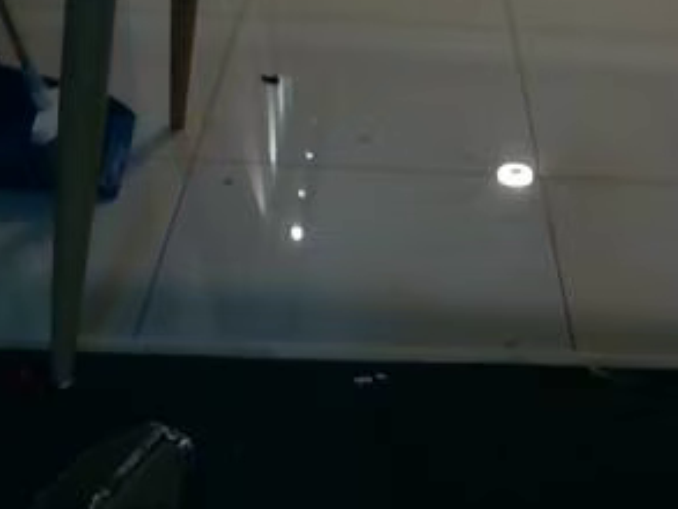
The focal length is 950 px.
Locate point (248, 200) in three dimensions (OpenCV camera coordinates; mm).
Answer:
(-136, -82, 1481)

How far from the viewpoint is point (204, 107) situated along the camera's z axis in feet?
5.59

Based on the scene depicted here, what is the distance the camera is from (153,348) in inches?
47.88

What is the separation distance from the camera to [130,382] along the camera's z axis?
116.4cm

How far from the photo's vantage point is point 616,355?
119.6 cm

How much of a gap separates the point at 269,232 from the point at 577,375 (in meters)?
0.50

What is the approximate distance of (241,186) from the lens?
4.956ft

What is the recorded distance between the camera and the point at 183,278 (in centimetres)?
132.4

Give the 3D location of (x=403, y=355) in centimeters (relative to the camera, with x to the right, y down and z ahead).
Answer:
(8.3, 12.8, 119.7)

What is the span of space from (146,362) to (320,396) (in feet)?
0.74

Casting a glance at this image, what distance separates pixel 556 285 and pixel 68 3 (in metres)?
0.73

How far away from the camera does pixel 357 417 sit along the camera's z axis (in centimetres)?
111.2

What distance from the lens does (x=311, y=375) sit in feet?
3.84

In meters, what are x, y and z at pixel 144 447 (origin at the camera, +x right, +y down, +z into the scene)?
(-0.020, 0.020, 0.099)

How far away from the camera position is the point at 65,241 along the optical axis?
1046 mm
